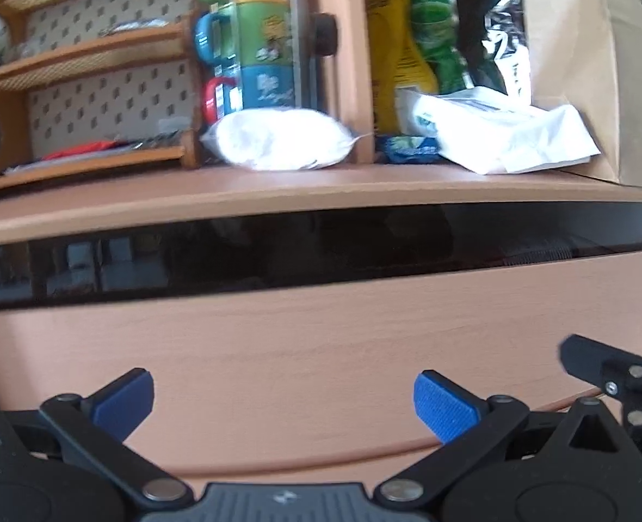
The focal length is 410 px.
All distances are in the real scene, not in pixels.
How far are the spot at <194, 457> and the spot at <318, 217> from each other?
About 218mm apart.
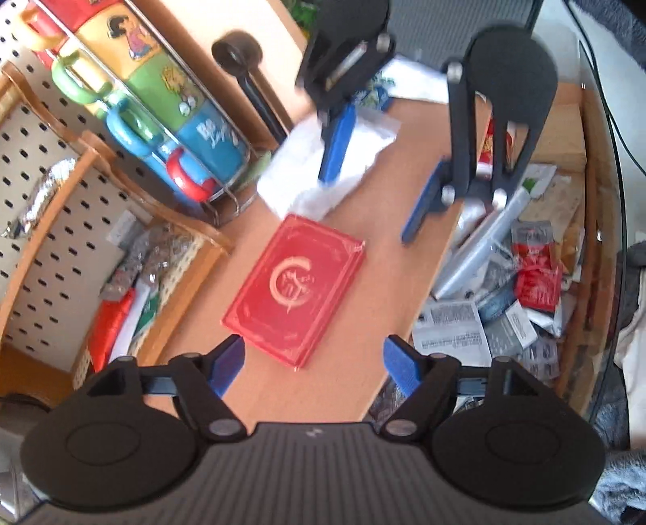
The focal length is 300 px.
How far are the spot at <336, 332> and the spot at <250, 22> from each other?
About 249mm apart.
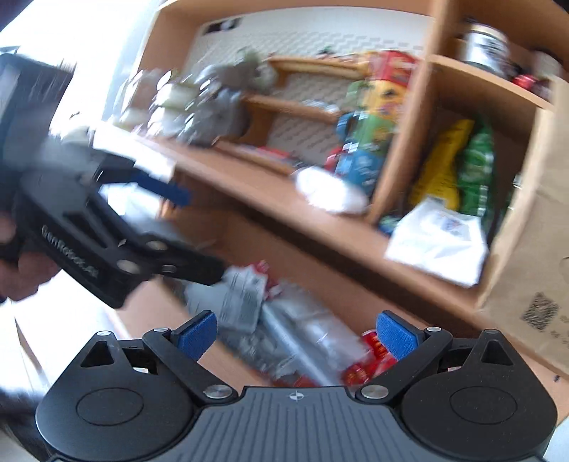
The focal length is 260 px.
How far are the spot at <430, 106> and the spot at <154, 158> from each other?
About 567mm apart.
